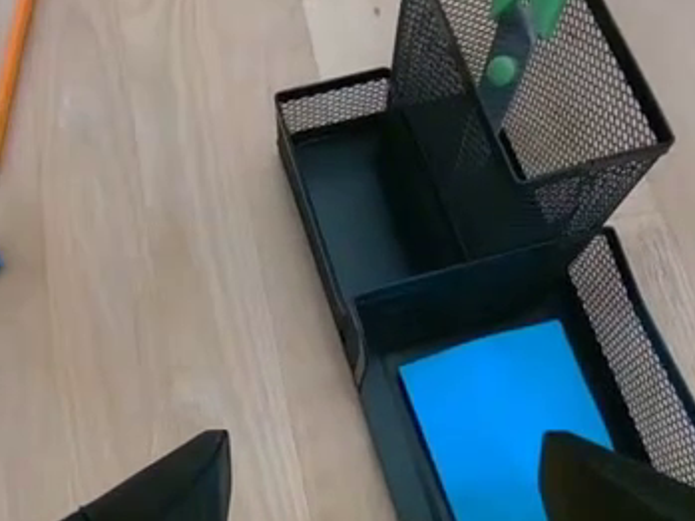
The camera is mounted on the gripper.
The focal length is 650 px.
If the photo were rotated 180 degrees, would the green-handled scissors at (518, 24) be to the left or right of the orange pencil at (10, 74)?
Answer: left
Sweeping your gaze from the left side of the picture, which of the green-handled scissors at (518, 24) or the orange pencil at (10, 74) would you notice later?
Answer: the green-handled scissors
